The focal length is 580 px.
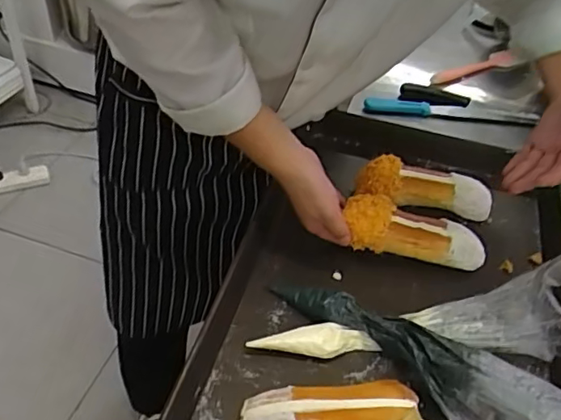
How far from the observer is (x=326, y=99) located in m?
0.724

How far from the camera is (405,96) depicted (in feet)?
3.486

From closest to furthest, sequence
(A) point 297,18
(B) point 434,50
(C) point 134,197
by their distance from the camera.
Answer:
(A) point 297,18, (C) point 134,197, (B) point 434,50

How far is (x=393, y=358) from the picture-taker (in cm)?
63.5

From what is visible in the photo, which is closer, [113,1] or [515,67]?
[113,1]

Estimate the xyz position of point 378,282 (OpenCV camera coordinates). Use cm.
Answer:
(12.4, 9.1, 72.7)

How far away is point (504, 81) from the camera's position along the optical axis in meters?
1.094

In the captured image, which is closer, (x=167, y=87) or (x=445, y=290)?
(x=167, y=87)

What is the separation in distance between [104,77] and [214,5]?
26.7 centimetres

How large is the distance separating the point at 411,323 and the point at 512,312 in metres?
0.120

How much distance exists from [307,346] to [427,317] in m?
0.146

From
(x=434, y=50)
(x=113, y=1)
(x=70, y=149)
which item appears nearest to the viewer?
(x=113, y=1)

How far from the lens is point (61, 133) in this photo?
8.316 feet

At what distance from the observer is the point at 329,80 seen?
27.13 inches

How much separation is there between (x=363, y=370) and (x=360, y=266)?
146mm

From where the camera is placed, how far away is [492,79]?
1100mm

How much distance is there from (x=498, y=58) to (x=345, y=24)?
24.26 inches

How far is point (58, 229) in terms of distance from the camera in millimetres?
1985

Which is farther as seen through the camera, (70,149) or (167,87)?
(70,149)

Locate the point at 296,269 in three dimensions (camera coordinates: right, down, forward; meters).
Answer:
(0.020, 0.076, 0.733)

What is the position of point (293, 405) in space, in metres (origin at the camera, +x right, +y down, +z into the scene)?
(0.013, 0.189, 0.558)

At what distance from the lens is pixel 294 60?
66.3 centimetres

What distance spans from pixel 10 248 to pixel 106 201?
1.143 meters
